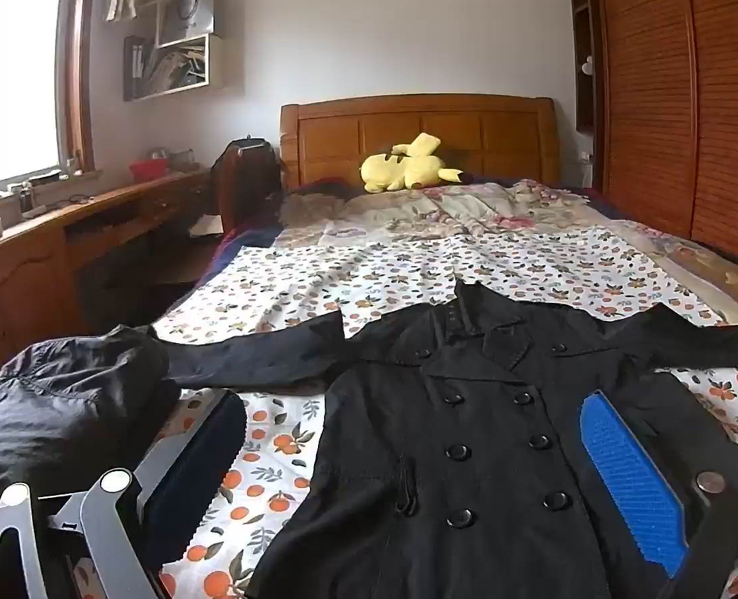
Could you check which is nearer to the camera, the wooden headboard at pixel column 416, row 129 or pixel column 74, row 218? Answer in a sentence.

In the depth comparison of the wooden headboard at pixel column 416, row 129 and pixel column 74, row 218, the closer one is pixel column 74, row 218.

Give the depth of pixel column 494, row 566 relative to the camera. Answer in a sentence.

As far as I can tell, pixel column 494, row 566 is 0.276 meters from the camera.

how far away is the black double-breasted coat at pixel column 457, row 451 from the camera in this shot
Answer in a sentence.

Relative to the camera, the black double-breasted coat at pixel column 457, row 451 sits at a depth of 0.430 meters.

